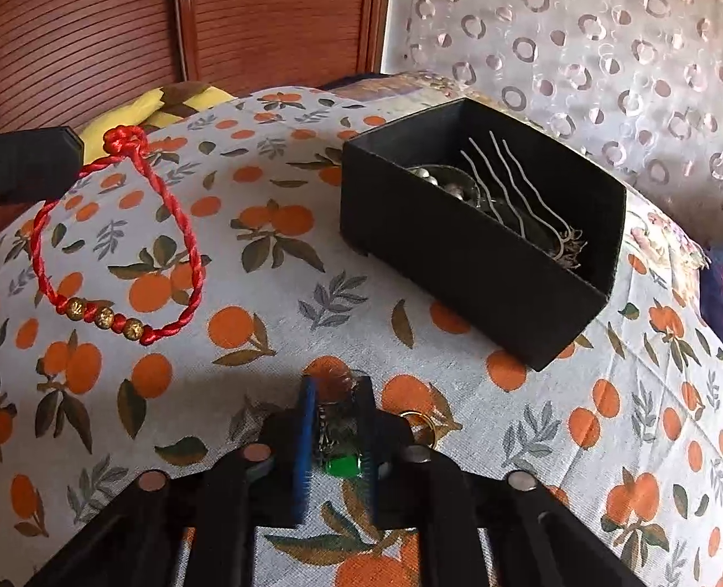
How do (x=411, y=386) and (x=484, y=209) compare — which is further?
(x=484, y=209)

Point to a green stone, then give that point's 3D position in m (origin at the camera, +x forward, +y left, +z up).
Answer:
[343, 464], at (0.103, 0.005, -0.056)

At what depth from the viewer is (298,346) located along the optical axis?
0.140 m

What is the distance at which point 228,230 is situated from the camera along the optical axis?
180 millimetres

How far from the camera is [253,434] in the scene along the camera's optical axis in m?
0.115

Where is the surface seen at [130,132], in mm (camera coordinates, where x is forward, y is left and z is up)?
(70, 62, 45)

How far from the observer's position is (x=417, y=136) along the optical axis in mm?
182

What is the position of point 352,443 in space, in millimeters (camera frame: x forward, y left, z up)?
(103, 2, -48)

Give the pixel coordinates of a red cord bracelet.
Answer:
[116,229]

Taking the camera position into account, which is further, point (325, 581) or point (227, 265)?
point (227, 265)

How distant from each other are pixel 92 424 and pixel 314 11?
1.144 m

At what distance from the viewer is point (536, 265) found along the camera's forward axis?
0.111 metres

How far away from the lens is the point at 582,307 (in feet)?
0.344

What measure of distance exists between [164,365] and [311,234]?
4.01 inches

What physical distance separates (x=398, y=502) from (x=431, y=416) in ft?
0.200

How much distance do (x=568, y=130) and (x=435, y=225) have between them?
6.536 ft

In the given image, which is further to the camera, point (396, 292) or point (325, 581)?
point (396, 292)

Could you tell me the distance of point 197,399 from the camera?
120 millimetres

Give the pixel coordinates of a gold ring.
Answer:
[419,419]

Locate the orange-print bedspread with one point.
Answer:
[282, 284]

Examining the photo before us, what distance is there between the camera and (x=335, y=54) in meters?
0.965
